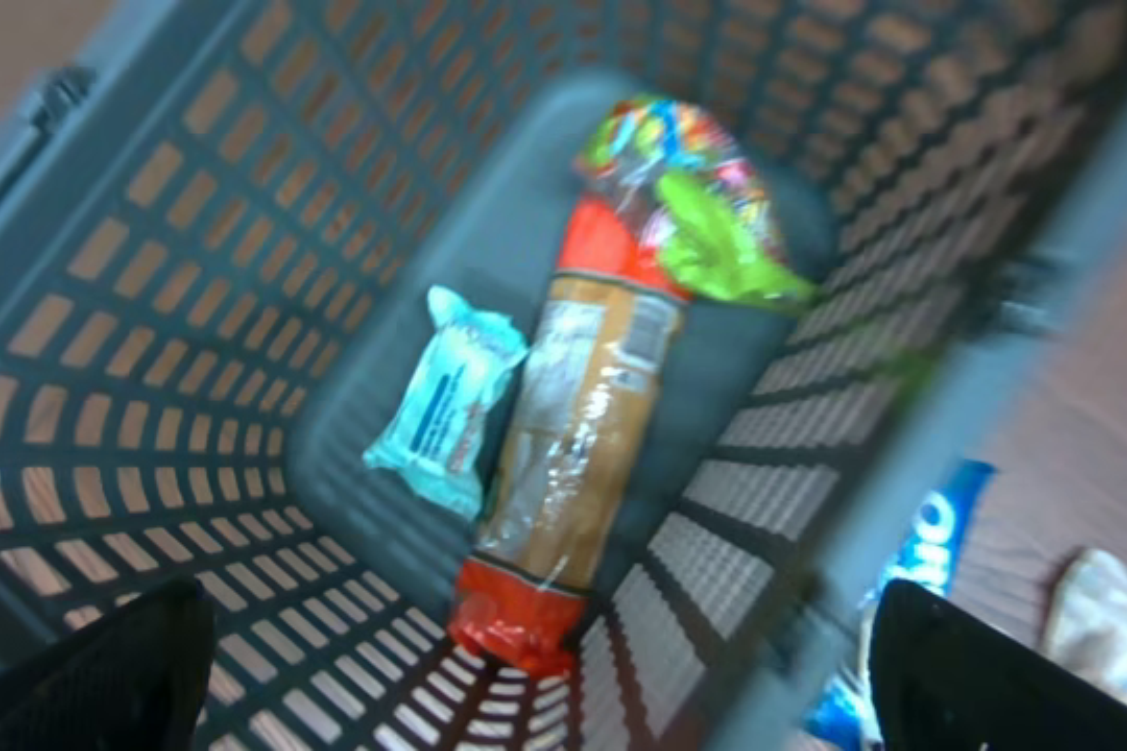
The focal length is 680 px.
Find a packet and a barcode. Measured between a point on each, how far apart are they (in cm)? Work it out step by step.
Packet: at (426, 447), depth ≈ 39.8 cm
Barcode: at (652, 311), depth ≈ 40.5 cm
Difference in the image plane ≈ 15.5 cm
Depth difference = 40.5 - 39.8 = 0.7 cm
Straight-line distance = √(difference in the image plane² + depth difference²) = √(15.5² + 0.7²) = 15.5 cm
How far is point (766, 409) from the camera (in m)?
0.34
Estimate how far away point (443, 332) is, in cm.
40.6
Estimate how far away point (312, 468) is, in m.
0.45
